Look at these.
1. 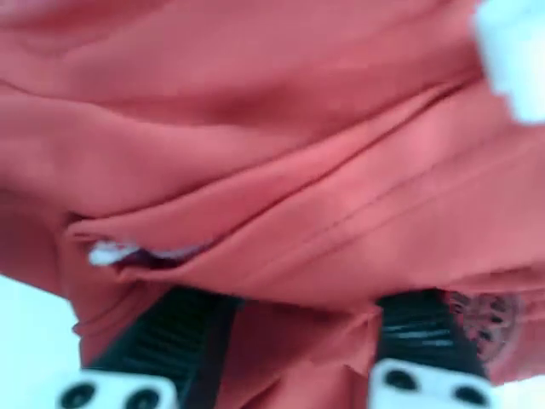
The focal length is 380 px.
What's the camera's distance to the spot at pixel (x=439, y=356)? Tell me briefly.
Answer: Around 0.083 m.
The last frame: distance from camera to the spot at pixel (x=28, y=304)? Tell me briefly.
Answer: Estimated at 0.163 m.
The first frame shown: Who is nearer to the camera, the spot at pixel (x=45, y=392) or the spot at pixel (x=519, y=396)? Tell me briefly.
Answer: The spot at pixel (x=45, y=392) is in front.
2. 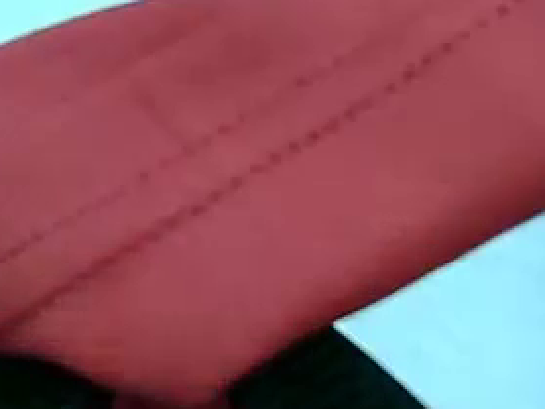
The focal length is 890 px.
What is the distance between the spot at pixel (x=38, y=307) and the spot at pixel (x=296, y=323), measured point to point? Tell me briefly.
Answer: Straight line: 0.031 m.
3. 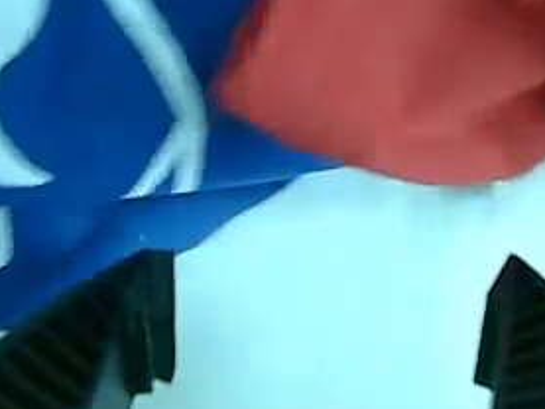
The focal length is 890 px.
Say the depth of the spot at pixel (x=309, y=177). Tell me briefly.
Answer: 0.199 m from the camera.
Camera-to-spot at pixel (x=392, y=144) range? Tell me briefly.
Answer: Estimated at 0.159 m.
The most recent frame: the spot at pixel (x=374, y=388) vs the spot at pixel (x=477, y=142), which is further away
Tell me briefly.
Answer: The spot at pixel (x=374, y=388) is the farther one.
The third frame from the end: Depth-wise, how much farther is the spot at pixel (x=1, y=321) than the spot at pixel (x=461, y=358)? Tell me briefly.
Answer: Looks like 0.086 m.
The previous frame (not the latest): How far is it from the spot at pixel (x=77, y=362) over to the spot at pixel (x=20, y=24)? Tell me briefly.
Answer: Estimated: 0.287 m.
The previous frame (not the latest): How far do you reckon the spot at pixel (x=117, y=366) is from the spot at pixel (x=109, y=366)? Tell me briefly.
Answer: 0.001 m or so.
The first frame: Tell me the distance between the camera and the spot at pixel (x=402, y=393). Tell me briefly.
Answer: Around 0.073 m.
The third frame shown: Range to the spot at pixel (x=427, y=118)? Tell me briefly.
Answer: Roughly 0.160 m.
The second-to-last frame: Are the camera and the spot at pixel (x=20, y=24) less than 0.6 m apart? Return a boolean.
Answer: True
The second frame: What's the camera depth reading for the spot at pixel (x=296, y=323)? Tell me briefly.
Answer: I'd say 0.108 m.
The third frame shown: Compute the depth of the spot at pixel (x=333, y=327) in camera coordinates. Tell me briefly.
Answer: Roughly 0.209 m from the viewpoint.
